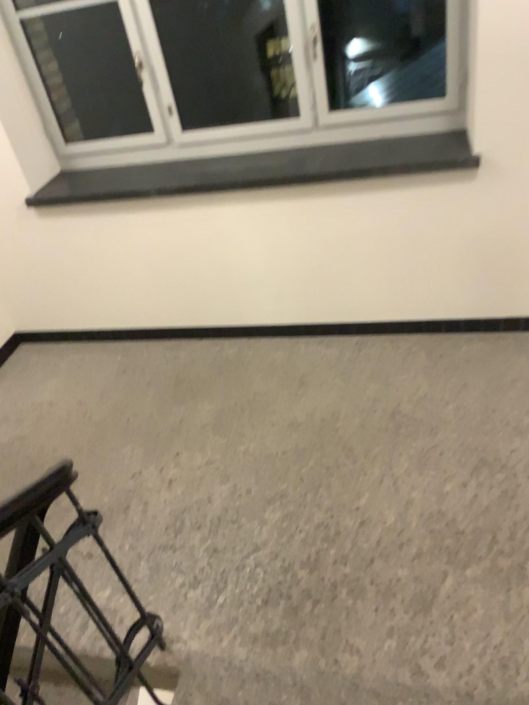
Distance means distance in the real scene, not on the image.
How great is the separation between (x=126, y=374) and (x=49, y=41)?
1.99 metres

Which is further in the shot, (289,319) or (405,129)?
(289,319)

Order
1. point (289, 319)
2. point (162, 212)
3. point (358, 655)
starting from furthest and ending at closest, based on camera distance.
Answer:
point (289, 319)
point (162, 212)
point (358, 655)

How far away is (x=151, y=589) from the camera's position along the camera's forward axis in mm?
2285

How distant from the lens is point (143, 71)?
303cm

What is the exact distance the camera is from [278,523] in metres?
2.44

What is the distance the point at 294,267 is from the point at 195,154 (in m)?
0.83

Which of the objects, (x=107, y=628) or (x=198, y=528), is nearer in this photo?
(x=107, y=628)

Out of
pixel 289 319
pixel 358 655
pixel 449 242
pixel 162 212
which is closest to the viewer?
pixel 358 655

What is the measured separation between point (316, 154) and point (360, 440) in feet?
4.87

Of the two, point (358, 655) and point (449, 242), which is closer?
point (358, 655)

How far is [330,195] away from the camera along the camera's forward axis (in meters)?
2.89

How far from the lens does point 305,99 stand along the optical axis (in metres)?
2.93

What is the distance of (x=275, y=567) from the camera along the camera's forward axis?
2.28 m

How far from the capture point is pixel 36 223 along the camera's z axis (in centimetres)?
337

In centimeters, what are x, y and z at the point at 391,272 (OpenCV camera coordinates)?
(68, -38, 308)

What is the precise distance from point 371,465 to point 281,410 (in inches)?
23.6

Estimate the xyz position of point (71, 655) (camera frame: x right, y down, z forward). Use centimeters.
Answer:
(-55, 90, 168)

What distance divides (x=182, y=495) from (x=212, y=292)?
1240 mm

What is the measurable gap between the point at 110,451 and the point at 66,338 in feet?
3.93

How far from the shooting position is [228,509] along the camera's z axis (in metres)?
2.55

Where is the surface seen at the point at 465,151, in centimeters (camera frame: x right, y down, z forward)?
(96, -92, 276)

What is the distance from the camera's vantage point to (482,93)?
2525 millimetres
